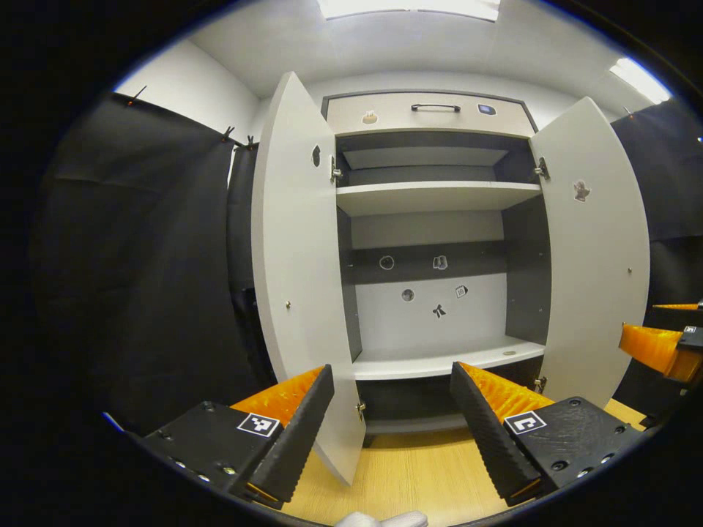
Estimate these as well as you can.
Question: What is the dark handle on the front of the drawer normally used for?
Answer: It is used to pull the drawer open and push it shut.

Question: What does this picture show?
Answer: It shows a wide-angle view of an open, mostly empty cabinet with a robot gripper in front of it.

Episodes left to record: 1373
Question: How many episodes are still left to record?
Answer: 1373 episodes

Question: Depth reading at the point at pixel [435, 307]?
Answer: 68.3 cm.

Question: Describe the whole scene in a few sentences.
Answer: A cabinet with grey and white panels stands with both doors wide open, showing mostly empty shelves and a few small stickers. Two gripper jaws with orange and black parts reach in from the bottom of the view. Black sheets hang at the sides, and the floor looks like light wood.

